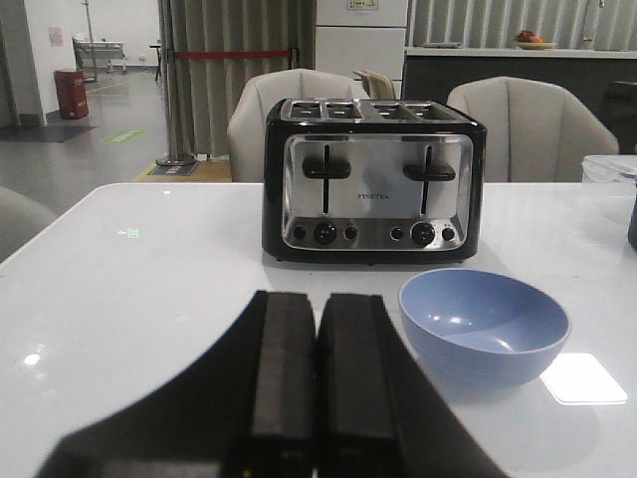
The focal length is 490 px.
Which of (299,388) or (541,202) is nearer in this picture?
(299,388)

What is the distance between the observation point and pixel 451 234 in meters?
0.581

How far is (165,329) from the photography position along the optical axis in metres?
0.468

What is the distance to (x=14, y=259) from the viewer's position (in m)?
0.606

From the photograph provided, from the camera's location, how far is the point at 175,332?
1.519ft

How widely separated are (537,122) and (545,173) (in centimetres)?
15.2

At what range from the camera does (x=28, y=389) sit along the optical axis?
387mm

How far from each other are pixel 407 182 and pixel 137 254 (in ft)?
1.147

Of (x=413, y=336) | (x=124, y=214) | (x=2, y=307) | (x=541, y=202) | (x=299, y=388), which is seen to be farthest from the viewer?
(x=541, y=202)

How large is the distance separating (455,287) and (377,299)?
1.228 feet

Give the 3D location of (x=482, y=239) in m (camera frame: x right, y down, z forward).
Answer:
(0.230, 0.032, 0.693)

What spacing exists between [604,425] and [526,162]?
4.019 feet

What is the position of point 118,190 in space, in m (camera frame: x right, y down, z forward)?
(-0.357, -0.047, 0.875)

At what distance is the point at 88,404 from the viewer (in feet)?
1.221

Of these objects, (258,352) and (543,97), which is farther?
(543,97)

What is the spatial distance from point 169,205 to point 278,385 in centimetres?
76.0

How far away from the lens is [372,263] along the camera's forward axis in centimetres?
59.2

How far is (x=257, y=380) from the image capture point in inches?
3.27

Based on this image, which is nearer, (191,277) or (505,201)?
(191,277)

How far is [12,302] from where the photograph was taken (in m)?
0.512

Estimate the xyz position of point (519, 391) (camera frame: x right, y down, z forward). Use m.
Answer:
(0.159, 0.140, 0.393)

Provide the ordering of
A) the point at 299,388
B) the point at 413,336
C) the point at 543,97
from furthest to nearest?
the point at 543,97, the point at 413,336, the point at 299,388

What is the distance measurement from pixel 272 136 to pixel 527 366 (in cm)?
34.6
